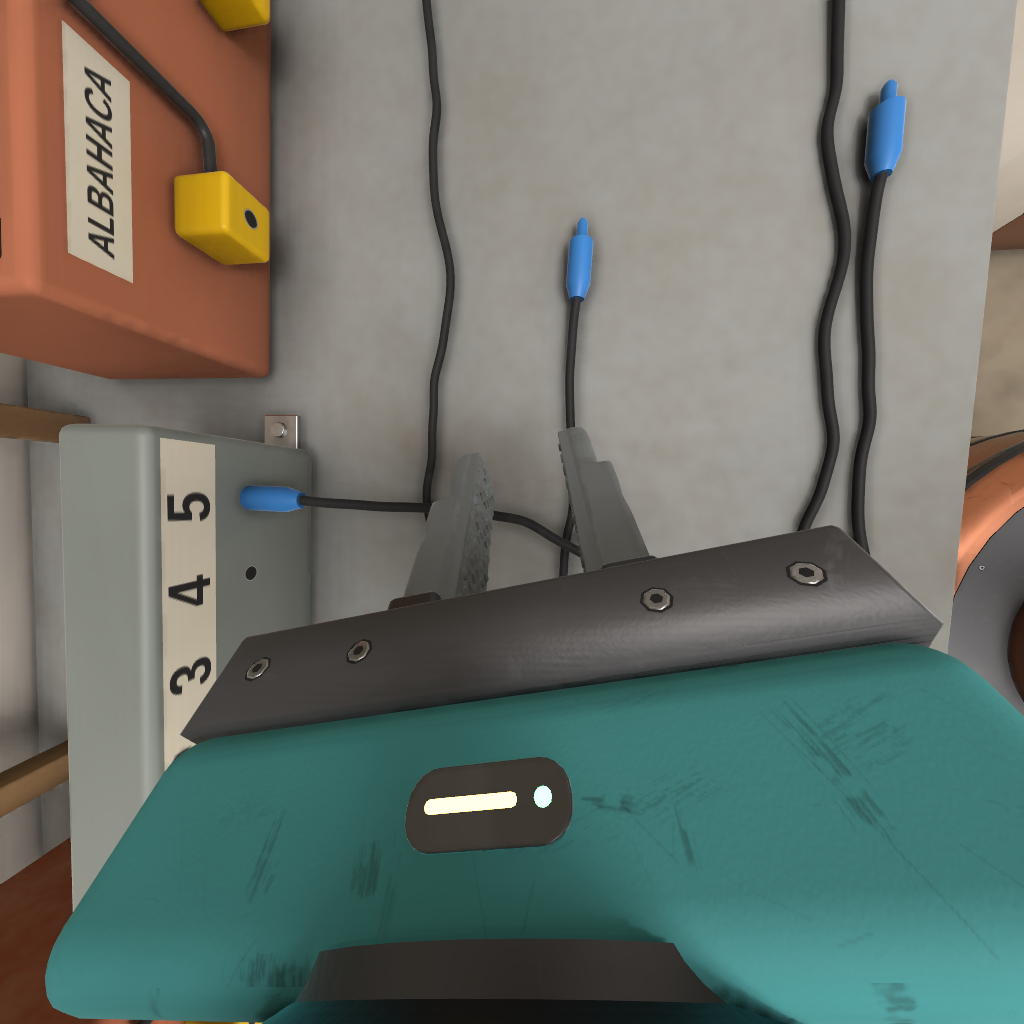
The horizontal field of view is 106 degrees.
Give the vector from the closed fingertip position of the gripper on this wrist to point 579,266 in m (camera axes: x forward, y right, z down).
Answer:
(0.051, 0.031, -0.111)

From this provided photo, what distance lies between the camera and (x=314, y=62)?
0.235 m

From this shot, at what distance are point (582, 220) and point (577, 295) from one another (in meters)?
0.039

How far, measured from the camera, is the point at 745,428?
0.672ft

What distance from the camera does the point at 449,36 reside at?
8.68 inches

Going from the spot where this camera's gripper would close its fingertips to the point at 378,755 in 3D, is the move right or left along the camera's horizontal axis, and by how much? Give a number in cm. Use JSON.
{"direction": "left", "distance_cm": 2.2}

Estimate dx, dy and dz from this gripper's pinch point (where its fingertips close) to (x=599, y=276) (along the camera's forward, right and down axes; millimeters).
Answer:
(62, 44, -112)

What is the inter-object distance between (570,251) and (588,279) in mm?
18

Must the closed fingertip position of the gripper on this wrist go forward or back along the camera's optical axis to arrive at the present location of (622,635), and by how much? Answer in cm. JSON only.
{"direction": "back", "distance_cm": 9.7}

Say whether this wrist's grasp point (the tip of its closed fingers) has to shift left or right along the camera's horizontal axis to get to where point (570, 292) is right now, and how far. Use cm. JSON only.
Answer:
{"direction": "right", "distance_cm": 2.7}

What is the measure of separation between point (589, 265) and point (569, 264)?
11 millimetres

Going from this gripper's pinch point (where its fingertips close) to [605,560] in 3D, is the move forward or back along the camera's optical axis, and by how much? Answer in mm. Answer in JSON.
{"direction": "back", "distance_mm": 68}

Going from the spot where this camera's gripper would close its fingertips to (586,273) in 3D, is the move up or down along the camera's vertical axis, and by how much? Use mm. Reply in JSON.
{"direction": "up", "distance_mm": 108}

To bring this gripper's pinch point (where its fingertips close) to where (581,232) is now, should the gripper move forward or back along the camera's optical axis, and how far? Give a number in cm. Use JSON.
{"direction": "forward", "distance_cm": 5.3}

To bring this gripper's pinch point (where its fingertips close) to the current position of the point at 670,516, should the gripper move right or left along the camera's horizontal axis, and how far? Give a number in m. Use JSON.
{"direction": "right", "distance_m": 0.084}

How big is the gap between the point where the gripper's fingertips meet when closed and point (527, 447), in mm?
76

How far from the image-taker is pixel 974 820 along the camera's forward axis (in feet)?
0.104

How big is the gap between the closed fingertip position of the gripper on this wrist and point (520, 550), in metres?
0.088

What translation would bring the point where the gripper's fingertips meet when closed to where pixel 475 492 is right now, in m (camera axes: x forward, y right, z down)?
(-0.023, -0.017, 0.013)

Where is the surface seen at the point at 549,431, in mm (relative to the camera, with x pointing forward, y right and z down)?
(222, 22, -47)
